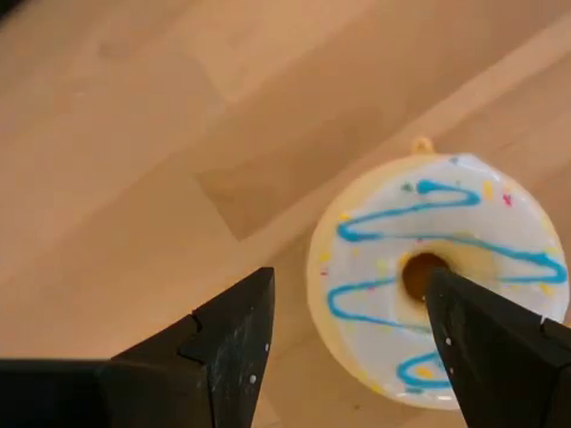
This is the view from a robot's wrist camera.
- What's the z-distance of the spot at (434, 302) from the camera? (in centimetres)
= 9.5
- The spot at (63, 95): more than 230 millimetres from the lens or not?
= no
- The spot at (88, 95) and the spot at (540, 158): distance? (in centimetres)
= 18.8
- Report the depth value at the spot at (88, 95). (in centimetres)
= 17.3
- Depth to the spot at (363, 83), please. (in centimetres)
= 15.2
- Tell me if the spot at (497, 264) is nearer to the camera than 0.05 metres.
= no
